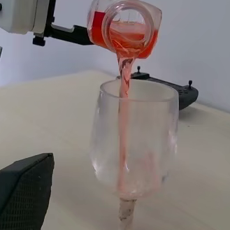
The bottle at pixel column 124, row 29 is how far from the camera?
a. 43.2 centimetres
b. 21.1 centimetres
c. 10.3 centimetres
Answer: b. 21.1 centimetres
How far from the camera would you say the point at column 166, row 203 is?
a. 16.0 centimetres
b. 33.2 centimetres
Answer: b. 33.2 centimetres
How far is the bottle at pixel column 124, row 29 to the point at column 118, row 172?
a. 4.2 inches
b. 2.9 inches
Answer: a. 4.2 inches
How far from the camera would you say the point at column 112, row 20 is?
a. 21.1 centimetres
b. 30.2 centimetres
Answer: a. 21.1 centimetres
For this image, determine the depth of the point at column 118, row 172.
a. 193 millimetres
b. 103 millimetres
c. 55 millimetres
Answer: a. 193 millimetres
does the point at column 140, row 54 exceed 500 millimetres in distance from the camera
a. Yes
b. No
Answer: b. No
